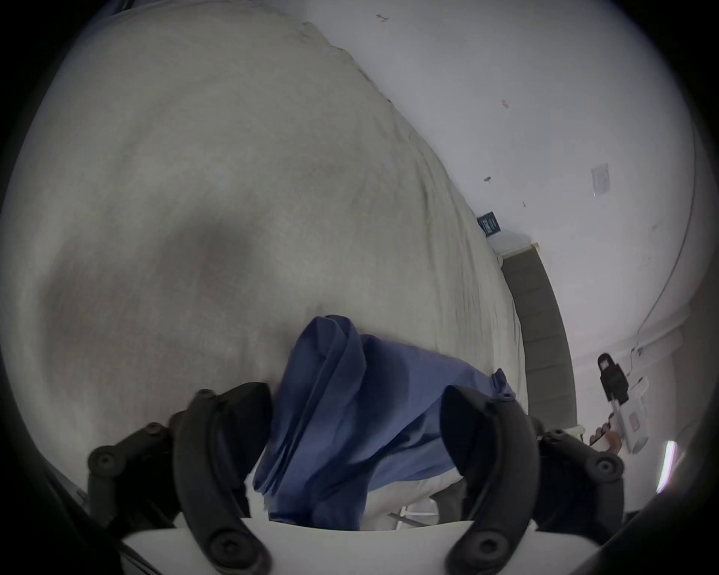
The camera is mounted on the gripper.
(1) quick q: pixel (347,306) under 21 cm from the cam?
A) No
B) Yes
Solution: B
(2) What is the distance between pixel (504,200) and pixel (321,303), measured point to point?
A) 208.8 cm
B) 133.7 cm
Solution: B
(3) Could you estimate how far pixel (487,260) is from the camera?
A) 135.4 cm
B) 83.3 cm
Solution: B
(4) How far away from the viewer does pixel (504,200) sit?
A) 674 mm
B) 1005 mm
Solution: B
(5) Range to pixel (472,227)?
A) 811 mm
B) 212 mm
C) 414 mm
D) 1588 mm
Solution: A
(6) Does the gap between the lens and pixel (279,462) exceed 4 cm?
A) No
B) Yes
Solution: B
